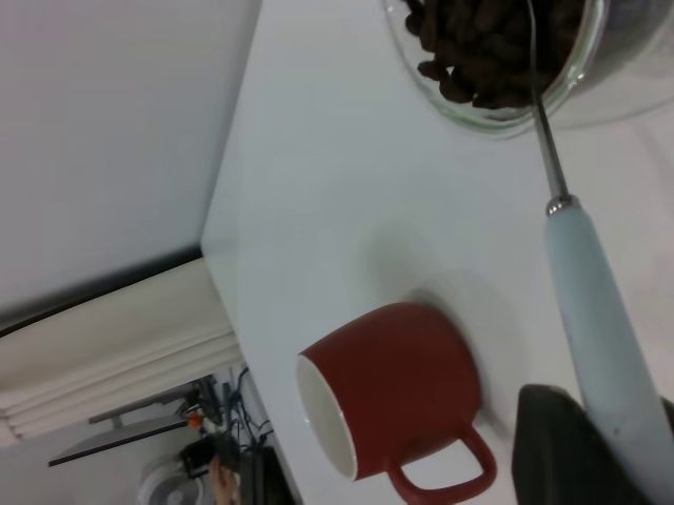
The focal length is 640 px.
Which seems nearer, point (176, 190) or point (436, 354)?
point (436, 354)

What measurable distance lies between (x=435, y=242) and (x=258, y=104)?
250mm

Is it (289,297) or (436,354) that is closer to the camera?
(436,354)

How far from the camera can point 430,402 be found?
354mm

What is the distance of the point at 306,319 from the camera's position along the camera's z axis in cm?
62.5

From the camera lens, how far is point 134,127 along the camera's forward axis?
58.6 cm

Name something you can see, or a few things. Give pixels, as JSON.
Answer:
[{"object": "blue spoon", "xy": [595, 317]}]

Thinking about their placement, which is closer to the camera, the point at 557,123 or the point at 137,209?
the point at 557,123

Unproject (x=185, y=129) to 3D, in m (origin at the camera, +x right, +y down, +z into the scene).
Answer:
(-0.143, -0.127, 0.627)

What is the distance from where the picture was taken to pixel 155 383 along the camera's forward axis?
950 millimetres

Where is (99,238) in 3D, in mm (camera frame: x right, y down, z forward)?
(-289, -26, 801)

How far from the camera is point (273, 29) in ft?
1.551

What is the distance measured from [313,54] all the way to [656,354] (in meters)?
0.283

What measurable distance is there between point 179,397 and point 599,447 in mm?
2179

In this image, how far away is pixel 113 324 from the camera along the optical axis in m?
0.929

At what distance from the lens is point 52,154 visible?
0.574 metres

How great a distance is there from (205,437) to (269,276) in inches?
71.96

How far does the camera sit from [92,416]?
3.075 feet
